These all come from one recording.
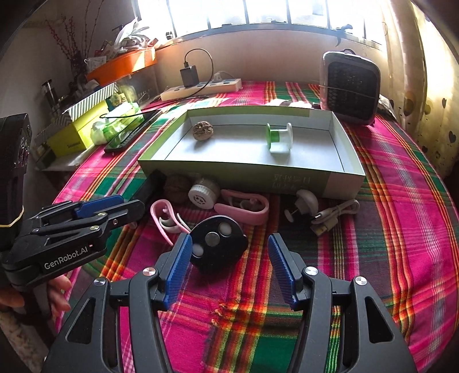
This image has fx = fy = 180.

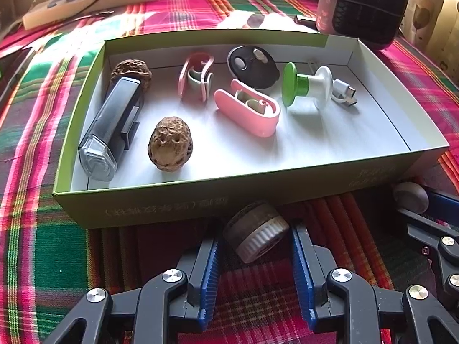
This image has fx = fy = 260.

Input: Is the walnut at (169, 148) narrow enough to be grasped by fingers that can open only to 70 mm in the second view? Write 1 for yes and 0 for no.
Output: 1
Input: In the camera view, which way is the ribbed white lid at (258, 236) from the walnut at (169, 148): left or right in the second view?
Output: right
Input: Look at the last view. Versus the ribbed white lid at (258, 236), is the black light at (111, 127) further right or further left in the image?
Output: left
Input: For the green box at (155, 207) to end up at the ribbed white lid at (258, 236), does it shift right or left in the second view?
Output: right
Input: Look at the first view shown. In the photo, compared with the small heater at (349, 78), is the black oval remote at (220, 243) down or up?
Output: down
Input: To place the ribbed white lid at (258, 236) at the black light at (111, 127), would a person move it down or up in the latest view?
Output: up
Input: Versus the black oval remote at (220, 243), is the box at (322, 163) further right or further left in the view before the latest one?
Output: right
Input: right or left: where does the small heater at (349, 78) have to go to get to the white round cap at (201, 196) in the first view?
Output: left
